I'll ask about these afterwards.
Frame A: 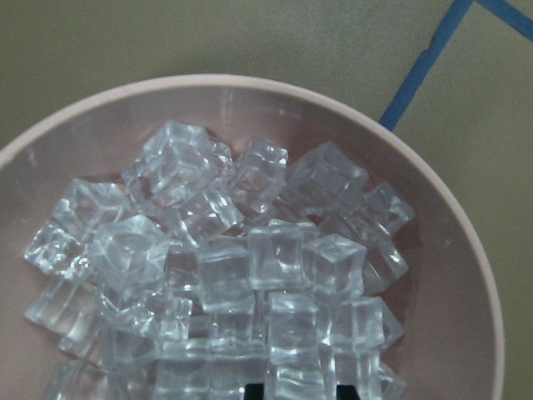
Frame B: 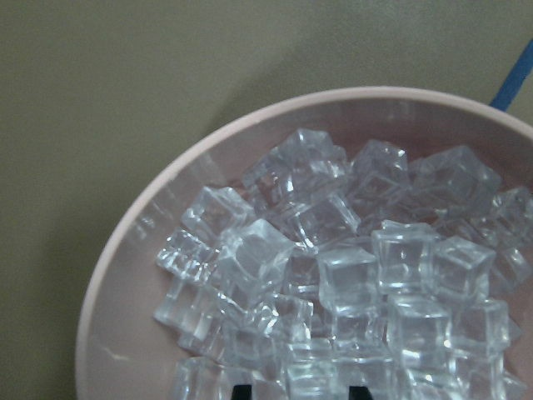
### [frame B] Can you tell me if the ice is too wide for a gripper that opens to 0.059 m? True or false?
false

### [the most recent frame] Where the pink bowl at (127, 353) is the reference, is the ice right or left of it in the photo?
right

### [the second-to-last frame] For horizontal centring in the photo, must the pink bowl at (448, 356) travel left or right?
left

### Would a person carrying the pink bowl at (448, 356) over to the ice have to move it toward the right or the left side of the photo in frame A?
left

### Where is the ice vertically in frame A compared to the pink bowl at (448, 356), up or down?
up

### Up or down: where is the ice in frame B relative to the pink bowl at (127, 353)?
up

